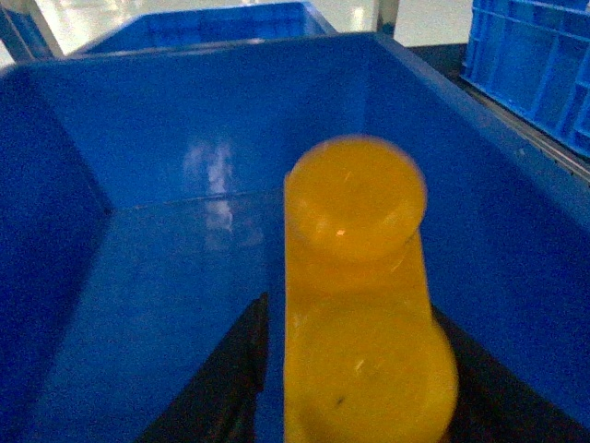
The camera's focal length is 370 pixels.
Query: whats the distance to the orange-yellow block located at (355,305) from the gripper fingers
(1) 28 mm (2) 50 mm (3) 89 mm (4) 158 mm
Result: (1) 28 mm
